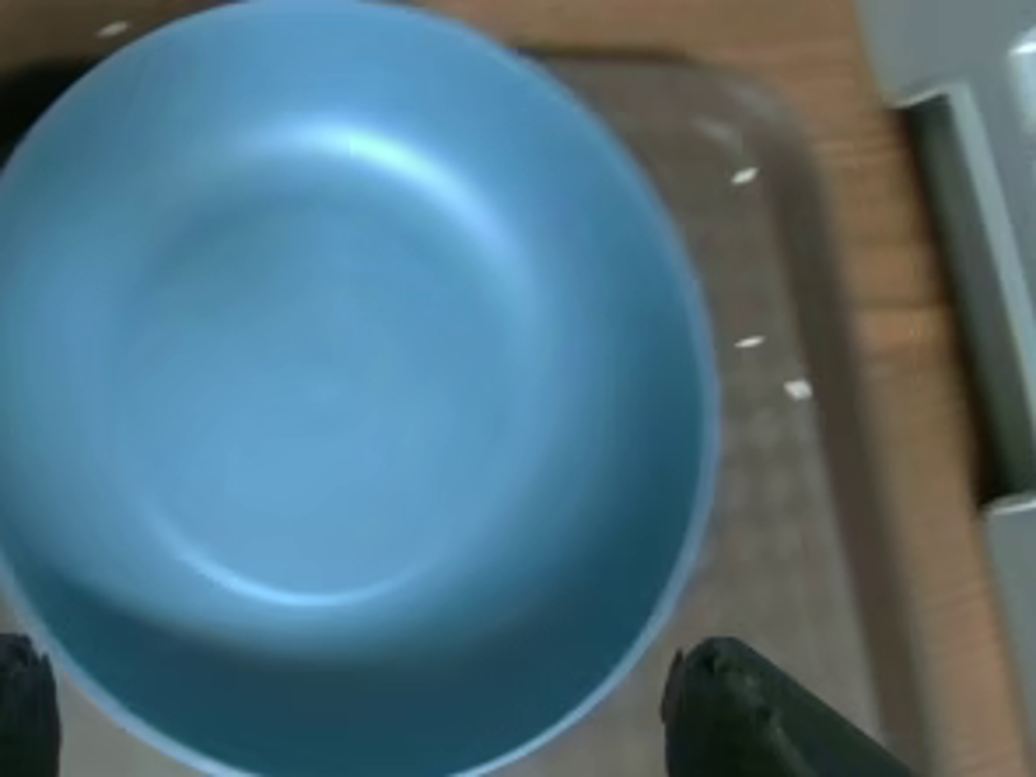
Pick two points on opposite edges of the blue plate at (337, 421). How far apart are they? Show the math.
Real size ~ 19.9 cm
Edge pixels: (84, 82), (585, 708)
Apparent size = sqrt((585 - 84)**2 + (708 - 82)**2) = 802 px
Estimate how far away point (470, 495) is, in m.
0.34
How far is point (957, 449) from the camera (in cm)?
40.8
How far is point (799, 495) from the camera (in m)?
0.38
